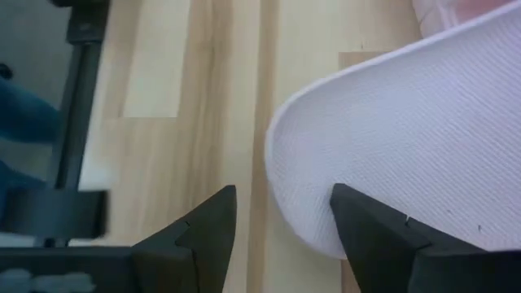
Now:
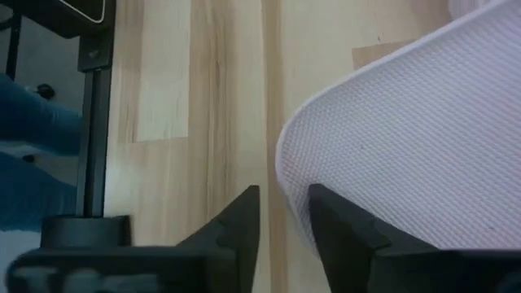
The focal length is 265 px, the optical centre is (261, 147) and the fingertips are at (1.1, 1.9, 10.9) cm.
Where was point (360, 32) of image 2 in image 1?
[345, 38]
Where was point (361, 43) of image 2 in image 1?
[345, 48]
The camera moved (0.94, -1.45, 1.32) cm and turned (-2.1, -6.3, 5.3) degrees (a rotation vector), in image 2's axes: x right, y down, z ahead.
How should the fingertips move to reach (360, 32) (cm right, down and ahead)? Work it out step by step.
Match in image 1: (345, 38)
Lens distortion: small
With the camera's turn undone = (345, 38) rotated by (2.1, 6.3, -5.3) degrees = (368, 13)
Disparity in y = 13 - 32 = -19 px
Pixels from centre = 13 - 147 = -134 px
Depth = (focal length × move down - pixels from centre × move ahead) / disparity = (265 × (-1.45) - (-134) × 1.32) / (-19) = (-384.25 - (-176.88)) / (-19) = -207.37 / (-19) = 10.9 cm
Right of the camera = (x - centre x) × depth / focal length = (360 - 261) × 10.9 / 265 = 4.1 cm
Down from the camera = (y - centre y) × depth / focal length = (32 - 147) × 10.9 / 265 = -4.7 cm
From the fingertips = (right, down, depth) - fingertips = (4.1, -4.7, 10.9) - (1.1, 1.9, 10.9) = (3.0, -6.6, 0.0) cm
Between the fingers? no
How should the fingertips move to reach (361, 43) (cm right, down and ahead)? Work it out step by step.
Match in image 1: (345, 48)
Lens distortion: small
With the camera's turn undone = (345, 48) rotated by (2.1, 6.3, -5.3) degrees = (369, 23)
Disparity in y = 23 - 43 = -20 px
Pixels from centre = 23 - 147 = -124 px
Depth = (focal length × move down - pixels from centre × move ahead) / disparity = (265 × (-1.45) - (-124) × 1.32) / (-20) = (-384.25 - (-163.68)) / (-20) = -220.57 / (-20) = 11.0 cm
Right of the camera = (x - centre x) × depth / focal length = (361 - 261) × 11.0 / 265 = 4.2 cm
Down from the camera = (y - centre y) × depth / focal length = (43 - 147) × 11.0 / 265 = -4.3 cm
From the fingertips = (right, down, depth) - fingertips = (4.2, -4.3, 11.0) - (1.1, 1.9, 10.9) = (3.1, -6.2, 0.1) cm
Between the fingers? no
